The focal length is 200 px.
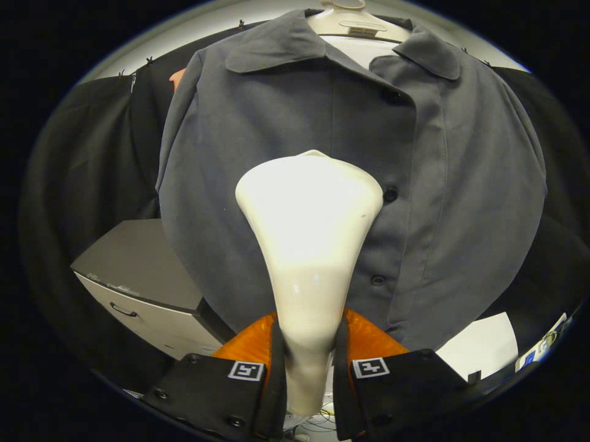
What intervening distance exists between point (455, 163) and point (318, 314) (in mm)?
186

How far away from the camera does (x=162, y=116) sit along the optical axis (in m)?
0.72

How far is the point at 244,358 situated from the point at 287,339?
0.115ft

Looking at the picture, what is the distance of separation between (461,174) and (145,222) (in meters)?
0.76

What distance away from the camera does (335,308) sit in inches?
4.23

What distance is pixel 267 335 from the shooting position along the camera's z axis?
9.8cm

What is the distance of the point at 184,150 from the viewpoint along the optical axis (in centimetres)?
16.7

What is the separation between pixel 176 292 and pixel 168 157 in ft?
0.70

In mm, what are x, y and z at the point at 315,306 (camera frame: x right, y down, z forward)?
(11, 57, 104)

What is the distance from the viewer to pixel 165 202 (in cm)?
17.7

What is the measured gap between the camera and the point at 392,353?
2.58 inches

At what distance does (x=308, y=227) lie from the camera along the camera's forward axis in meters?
0.12

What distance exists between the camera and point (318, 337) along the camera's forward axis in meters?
0.10

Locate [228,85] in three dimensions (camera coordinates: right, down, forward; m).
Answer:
(-0.069, -0.154, 0.140)

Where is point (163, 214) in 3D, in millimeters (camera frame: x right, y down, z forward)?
(-143, -8, 180)

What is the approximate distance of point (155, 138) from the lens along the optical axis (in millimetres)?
779
